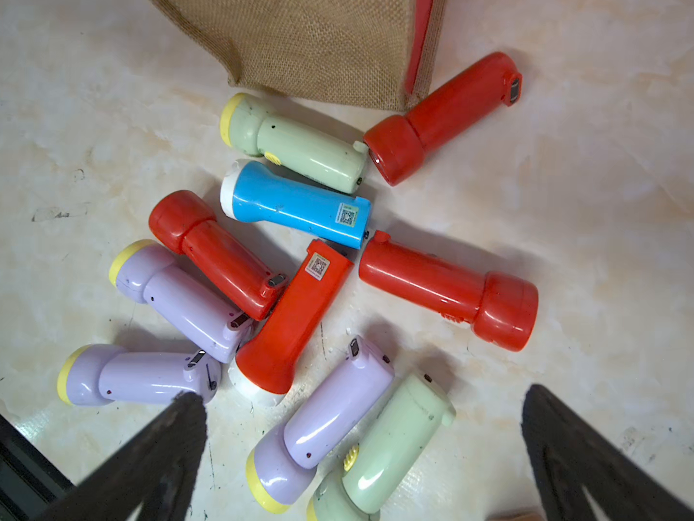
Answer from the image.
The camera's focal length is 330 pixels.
Trimming a strip off just one side edge, which side, left or right, would you crop to cut out the blue flashlight seen at (260,196) but keep the red flashlight seen at (493,299)? left
To push the red flashlight seen at (493,299) toward the blue flashlight seen at (260,196), should I put my hand on the left or right side of the red flashlight seen at (493,299), as seen from the camera? right
